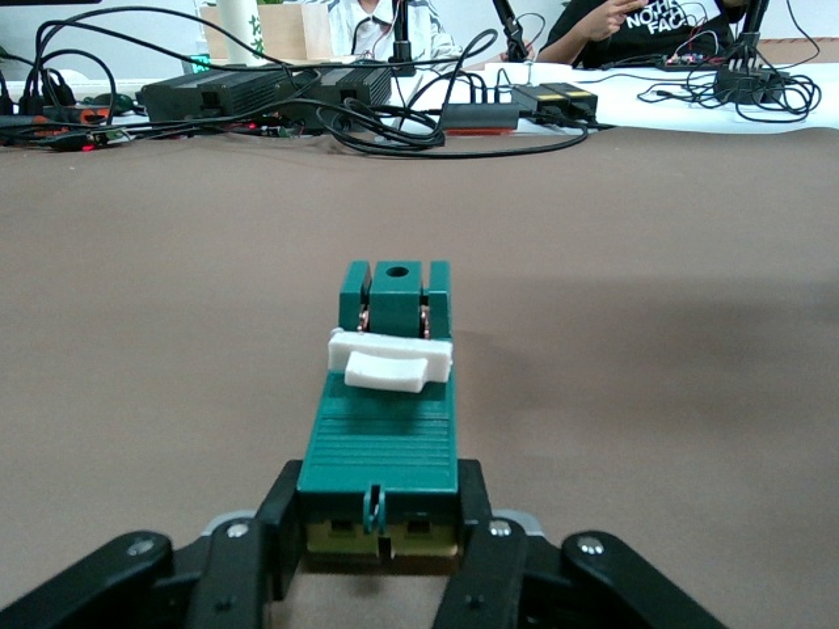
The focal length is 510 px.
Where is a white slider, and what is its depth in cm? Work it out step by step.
Position in the image: (374, 361)
Opposite edges: (329, 356), (449, 369)
Apparent span = √((449 − 329)² + (369 − 356)²) = 121 px
Actual span ≈ 3.7 cm
Distance = focal length × actual span ÷ apparent span = 510 × 3.7 ÷ 121 = 15.6 cm
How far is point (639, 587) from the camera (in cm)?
9.5
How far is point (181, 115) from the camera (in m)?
0.666
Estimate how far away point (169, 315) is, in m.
0.270
